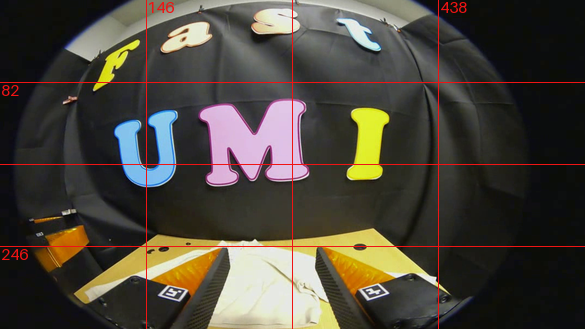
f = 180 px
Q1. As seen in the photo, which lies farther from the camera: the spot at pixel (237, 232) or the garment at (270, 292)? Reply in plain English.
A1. The spot at pixel (237, 232), it's more distant.

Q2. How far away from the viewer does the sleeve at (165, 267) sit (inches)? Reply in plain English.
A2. The camera is 15.3 in from the sleeve at (165, 267).

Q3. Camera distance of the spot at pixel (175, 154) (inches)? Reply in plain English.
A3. I'd estimate 20.9 in.

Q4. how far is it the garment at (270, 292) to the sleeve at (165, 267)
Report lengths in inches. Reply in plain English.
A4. About 15.4 in, straight-line.

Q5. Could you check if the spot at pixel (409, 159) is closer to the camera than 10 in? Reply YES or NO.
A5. NO

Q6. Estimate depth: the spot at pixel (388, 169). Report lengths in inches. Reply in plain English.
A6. Roughly 27.3 in.

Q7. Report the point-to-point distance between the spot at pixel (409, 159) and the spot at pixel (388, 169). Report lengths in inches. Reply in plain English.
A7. Best guess: 6.0 in.

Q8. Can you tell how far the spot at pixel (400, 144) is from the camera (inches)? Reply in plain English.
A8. The spot at pixel (400, 144) sits about 26.9 in away.

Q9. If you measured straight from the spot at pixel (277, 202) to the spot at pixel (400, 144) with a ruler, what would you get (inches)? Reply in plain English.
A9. roughly 23.9 in

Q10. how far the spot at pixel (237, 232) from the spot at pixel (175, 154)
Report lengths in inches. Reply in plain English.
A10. ~17.1 in

